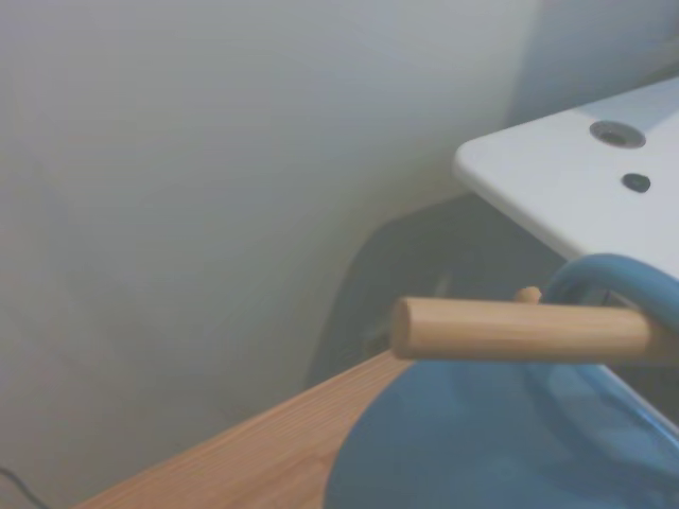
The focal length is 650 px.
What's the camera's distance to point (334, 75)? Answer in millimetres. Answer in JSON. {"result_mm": 690}
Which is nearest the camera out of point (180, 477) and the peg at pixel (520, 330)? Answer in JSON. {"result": "peg at pixel (520, 330)"}
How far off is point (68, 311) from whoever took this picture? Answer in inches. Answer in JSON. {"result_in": 26.8}
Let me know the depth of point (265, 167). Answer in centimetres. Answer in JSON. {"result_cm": 71.3}
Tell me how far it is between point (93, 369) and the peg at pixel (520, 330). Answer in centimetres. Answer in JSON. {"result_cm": 72.3}
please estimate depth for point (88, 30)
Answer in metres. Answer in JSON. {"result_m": 0.523}
